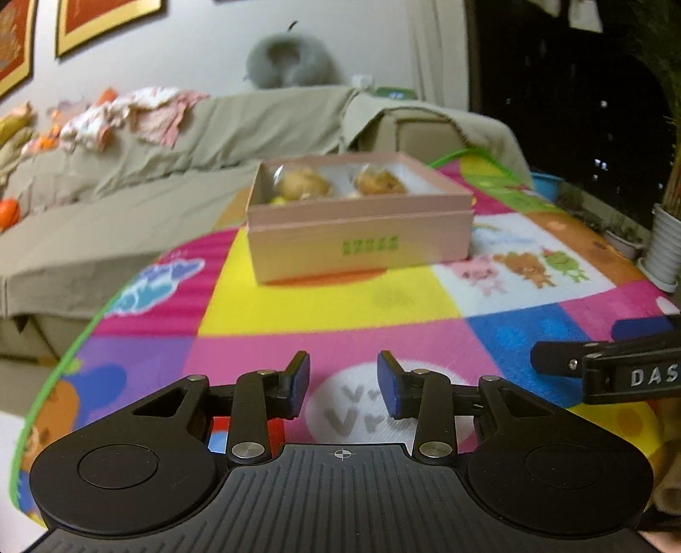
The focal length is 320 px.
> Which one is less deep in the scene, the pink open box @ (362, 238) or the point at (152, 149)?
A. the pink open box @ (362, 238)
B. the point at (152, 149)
A
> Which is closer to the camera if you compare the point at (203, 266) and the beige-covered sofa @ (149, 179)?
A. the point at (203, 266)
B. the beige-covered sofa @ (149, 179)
A
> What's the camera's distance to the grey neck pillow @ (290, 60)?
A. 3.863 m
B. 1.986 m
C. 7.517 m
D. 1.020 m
D
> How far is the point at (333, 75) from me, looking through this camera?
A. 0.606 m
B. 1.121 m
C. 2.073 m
B
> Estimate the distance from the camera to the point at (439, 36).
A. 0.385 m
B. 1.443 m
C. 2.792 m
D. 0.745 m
D
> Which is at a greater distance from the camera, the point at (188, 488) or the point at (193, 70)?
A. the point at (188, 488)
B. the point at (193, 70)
B
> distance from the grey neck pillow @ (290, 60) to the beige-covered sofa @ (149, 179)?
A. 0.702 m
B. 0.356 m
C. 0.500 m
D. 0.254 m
A
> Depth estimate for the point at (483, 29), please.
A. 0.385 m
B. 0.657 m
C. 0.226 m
B
